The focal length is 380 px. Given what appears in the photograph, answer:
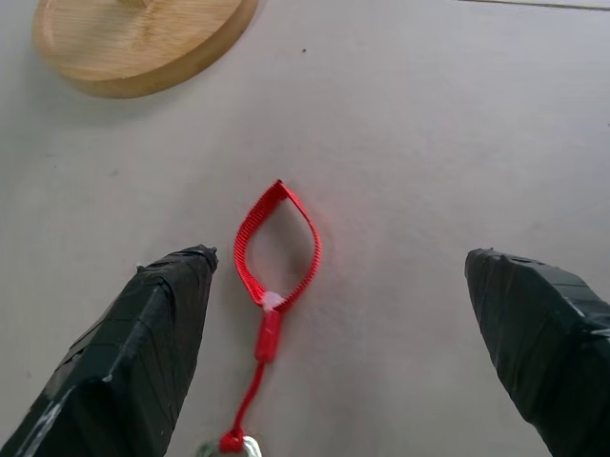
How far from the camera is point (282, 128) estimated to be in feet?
0.597

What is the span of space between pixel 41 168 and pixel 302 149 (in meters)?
0.140

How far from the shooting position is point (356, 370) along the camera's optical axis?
13.6cm

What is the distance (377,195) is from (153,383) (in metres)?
0.121

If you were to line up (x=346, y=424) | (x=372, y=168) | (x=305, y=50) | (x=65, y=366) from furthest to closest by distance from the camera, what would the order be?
(x=305, y=50) > (x=372, y=168) > (x=346, y=424) > (x=65, y=366)

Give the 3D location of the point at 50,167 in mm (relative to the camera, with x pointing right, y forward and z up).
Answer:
(-131, 197, 32)

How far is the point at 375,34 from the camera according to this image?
7.62 inches

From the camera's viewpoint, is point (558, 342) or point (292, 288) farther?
point (292, 288)

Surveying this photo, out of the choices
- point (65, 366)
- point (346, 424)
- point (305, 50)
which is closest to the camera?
point (65, 366)

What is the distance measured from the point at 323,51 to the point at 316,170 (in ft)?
0.232

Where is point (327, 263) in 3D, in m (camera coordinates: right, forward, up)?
(0.011, 0.153, -0.014)

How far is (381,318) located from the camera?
141mm

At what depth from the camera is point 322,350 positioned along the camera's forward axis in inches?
5.55

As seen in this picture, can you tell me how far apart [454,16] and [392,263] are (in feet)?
0.443

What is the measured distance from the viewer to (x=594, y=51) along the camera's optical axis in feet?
0.559

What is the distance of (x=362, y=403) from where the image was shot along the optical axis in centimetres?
13.1

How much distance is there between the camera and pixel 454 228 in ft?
0.491

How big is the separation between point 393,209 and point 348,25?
10.9 centimetres

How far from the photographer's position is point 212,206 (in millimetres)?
172

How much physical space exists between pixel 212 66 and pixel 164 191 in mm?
77

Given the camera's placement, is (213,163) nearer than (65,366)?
No

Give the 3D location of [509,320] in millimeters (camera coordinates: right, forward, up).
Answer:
(45, 81, -20)
